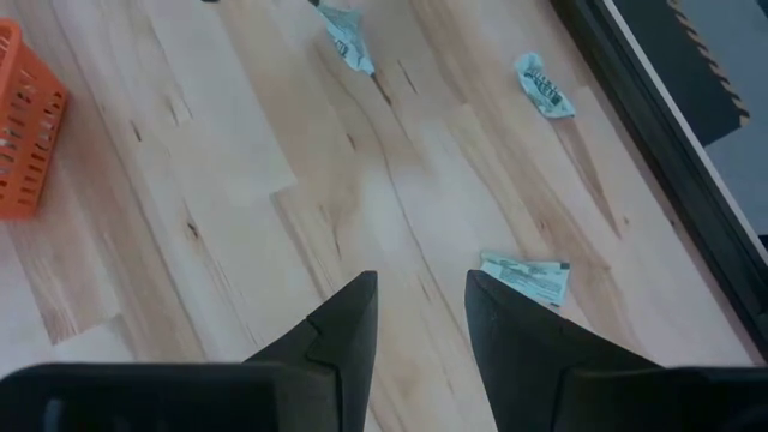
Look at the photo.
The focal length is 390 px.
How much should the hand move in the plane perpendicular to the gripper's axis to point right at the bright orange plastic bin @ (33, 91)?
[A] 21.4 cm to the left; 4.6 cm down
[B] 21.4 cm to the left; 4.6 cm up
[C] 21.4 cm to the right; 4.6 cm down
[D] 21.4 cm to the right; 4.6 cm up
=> [B]
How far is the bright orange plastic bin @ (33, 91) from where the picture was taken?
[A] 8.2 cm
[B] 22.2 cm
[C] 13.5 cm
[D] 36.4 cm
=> [B]
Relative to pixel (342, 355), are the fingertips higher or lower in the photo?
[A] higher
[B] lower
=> [A]
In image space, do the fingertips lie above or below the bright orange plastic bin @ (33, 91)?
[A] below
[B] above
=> [A]
